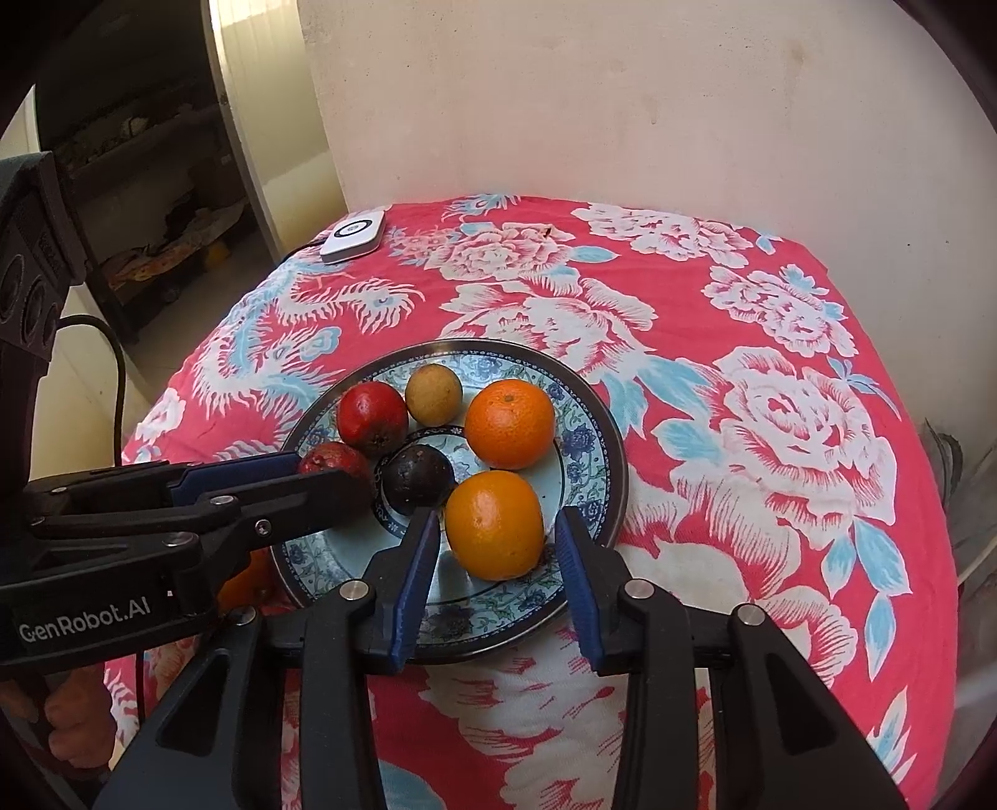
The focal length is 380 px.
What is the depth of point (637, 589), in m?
0.076
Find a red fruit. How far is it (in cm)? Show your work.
Location: (372, 417)
Opposite edges: (372, 381), (372, 457)
Apparent size = 457 - 381 = 76 px
Actual size ≈ 3.1 cm
Distance from the camera = focal length × actual size / apparent size = 380 × 3.1 / 76 = 15.5 cm
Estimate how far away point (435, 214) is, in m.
0.366
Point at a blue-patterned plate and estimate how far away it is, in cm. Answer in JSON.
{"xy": [472, 617], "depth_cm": 11.3}
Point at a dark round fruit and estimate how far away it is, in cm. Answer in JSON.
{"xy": [417, 479], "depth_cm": 13.4}
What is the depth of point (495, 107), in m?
0.294
